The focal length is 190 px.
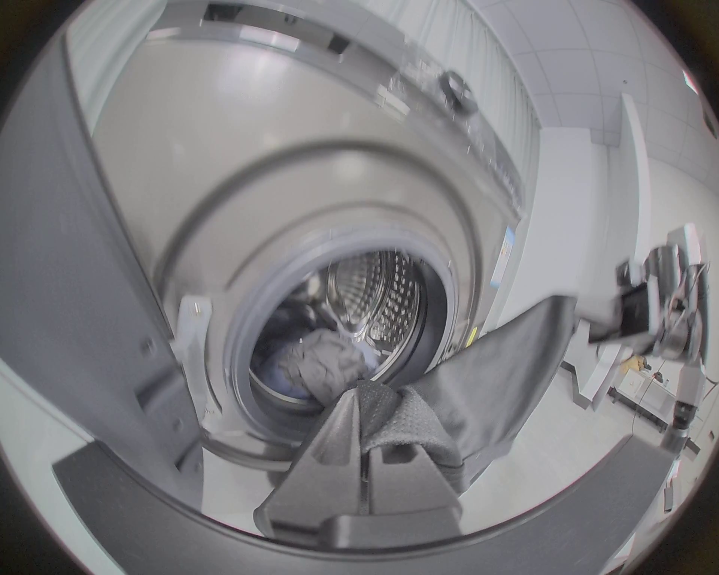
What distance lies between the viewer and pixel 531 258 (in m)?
1.75

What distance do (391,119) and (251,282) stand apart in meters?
0.18

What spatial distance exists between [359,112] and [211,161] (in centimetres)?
11.5

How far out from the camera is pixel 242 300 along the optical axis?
139 mm

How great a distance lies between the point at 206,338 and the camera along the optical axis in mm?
131

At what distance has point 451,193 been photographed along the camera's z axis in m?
0.21

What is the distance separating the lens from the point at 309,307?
0.50 m

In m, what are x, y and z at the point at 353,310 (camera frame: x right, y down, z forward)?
(-0.019, 0.072, 0.585)

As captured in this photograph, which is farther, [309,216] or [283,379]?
[283,379]

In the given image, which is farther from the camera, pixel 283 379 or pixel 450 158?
pixel 283 379

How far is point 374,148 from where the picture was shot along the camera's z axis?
14.5cm

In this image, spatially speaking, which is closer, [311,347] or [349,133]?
[349,133]

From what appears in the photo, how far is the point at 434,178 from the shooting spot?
0.19 m

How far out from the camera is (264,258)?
5.51 inches

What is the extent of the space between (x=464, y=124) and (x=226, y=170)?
24.3 cm

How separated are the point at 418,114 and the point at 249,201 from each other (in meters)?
0.17

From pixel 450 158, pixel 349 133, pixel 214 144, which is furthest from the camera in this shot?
pixel 450 158

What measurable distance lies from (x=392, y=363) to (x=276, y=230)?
1.121 ft

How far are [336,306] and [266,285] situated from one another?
0.40 meters

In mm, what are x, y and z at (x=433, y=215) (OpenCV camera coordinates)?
(86, -84, 211)

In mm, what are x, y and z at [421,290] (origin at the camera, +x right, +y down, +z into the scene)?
(110, 6, 340)

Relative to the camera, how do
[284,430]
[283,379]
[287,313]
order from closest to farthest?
[284,430] < [283,379] < [287,313]

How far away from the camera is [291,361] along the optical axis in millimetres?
369
